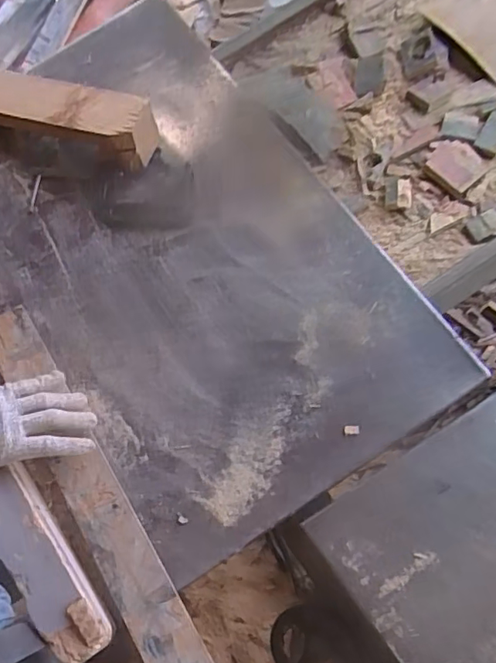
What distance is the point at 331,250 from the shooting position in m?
0.719

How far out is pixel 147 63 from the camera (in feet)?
2.829

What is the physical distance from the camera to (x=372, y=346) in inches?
26.17

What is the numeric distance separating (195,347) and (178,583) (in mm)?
284

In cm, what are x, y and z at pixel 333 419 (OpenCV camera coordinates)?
(9.8, 10.5, 63.2)

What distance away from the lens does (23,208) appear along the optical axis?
76.4cm

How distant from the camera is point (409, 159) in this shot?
0.853 m

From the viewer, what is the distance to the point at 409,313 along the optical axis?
680mm

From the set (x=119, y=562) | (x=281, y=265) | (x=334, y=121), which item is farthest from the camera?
(x=334, y=121)

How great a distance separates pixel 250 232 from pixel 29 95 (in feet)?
1.171

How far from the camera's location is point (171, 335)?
2.243 feet

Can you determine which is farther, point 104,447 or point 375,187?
point 375,187

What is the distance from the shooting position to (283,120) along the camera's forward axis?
860mm

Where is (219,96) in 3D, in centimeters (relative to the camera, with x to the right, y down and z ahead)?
(-4.6, -31.9, 83.8)

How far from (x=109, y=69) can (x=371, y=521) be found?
0.730 metres

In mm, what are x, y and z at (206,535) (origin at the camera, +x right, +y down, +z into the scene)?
(-45, 229, 574)

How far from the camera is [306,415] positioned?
634 millimetres

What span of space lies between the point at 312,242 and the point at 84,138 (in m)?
0.330

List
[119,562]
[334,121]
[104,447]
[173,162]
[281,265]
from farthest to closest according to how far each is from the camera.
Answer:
[334,121]
[173,162]
[281,265]
[104,447]
[119,562]

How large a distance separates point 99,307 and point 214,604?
2.544 feet

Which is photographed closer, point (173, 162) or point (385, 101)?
point (173, 162)

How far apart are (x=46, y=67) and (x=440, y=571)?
878 mm

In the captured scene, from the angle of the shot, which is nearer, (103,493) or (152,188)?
(103,493)
